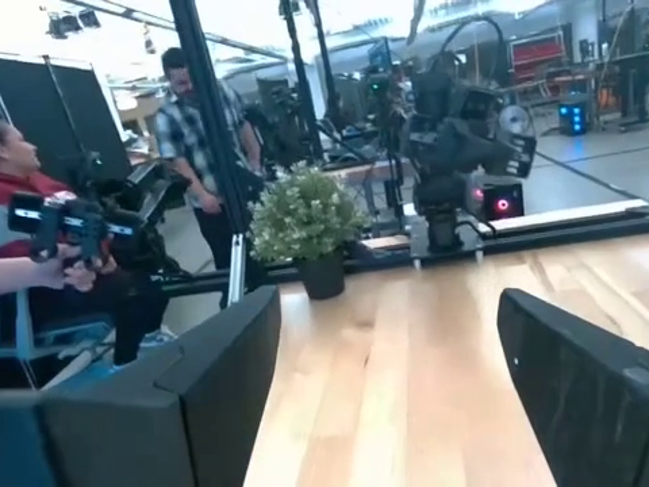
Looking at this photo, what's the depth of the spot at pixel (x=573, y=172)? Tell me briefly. About 3752 mm from the camera.
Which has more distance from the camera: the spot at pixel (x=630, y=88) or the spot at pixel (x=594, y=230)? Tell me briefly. Probably the spot at pixel (x=630, y=88).
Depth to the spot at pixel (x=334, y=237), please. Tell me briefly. Roughly 651 mm.
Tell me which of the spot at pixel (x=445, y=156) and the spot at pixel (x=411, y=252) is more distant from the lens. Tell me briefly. I'd go with the spot at pixel (x=411, y=252).
